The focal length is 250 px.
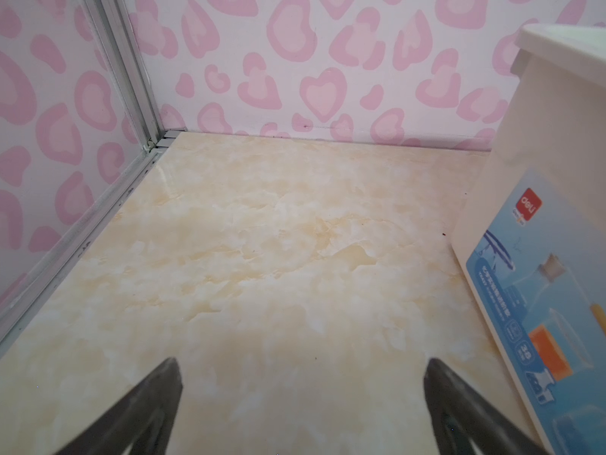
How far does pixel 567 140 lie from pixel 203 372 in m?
0.258

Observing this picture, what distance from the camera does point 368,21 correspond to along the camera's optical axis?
342mm

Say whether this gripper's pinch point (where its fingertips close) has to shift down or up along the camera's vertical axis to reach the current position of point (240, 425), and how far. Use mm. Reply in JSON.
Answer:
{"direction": "down", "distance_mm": 66}

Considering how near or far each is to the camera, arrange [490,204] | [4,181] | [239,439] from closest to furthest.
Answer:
[239,439] → [490,204] → [4,181]

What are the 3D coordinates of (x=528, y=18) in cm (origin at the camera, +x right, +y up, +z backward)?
(29.4, 25.4, -33.5)

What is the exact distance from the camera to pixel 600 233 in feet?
0.406

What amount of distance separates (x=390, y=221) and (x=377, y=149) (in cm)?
15.4

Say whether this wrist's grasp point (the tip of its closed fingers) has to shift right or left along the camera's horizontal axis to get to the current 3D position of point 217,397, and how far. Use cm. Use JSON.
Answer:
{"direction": "left", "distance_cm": 5.5}

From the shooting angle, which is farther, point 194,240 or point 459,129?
point 459,129

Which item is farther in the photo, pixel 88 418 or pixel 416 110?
pixel 416 110

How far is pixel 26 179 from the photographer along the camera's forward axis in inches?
10.55

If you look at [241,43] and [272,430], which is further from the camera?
[241,43]

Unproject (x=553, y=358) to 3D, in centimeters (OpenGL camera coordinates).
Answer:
(14.5, -7.1, -15.0)

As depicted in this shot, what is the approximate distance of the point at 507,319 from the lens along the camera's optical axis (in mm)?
182

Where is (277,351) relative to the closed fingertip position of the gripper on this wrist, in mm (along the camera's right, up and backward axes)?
(-17, -36, -97)

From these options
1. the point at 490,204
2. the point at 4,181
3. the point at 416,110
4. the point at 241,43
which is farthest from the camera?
the point at 416,110

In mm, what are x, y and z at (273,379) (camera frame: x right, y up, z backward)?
(-21, -100, -179)

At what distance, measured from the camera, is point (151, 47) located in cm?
37.3

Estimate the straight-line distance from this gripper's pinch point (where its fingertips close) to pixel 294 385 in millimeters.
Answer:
97

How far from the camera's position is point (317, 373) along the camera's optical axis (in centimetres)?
18.2

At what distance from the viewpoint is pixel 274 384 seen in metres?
0.177

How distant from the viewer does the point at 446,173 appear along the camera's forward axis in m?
0.363

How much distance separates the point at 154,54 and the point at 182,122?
0.316 feet

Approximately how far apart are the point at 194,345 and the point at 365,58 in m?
0.399

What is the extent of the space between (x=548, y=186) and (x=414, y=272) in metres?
0.119

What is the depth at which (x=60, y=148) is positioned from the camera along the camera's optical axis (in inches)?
11.91

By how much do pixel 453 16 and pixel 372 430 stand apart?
1.457ft
